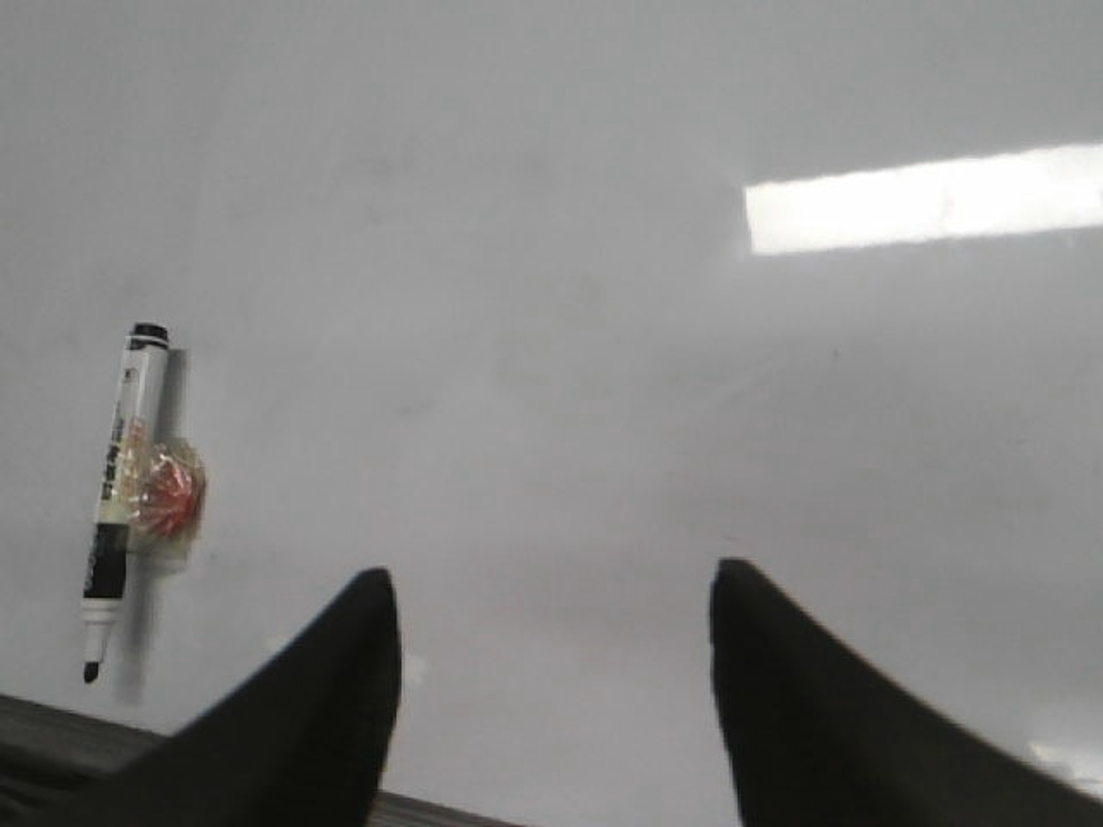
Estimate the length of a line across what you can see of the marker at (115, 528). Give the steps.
True span ≈ 14.3 cm
Edges: (89, 683), (150, 325)
Apparent span = √((150 - 89)² + (683 - 325)²) = 363 px
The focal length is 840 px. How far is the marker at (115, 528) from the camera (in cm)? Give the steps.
Distance from the camera = focal length × true span / apparent span = 840 × 14.3 / 363 = 33.1 cm
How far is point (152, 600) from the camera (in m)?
0.34
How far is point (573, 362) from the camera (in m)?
0.29
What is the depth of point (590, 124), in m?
0.31
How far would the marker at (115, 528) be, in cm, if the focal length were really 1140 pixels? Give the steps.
Distance from the camera = focal length × true span / apparent span = 1140 × 14.3 / 363 = 44.9 cm
